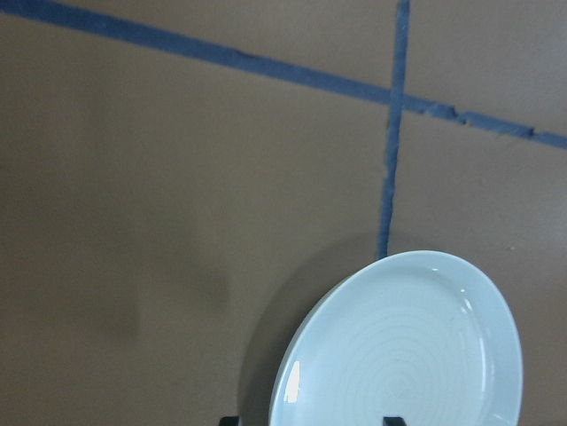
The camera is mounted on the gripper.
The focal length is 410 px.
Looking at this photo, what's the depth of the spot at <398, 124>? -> Its depth is about 25.3 cm.
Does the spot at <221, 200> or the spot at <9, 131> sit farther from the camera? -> The spot at <221, 200>, it's more distant.
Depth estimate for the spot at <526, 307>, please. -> 30.6 cm, roughly.
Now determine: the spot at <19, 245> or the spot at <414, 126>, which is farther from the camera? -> I think the spot at <414, 126>.
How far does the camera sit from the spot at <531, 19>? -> Close to 29.7 cm.
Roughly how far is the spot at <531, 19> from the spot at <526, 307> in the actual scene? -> It's about 21.2 cm.
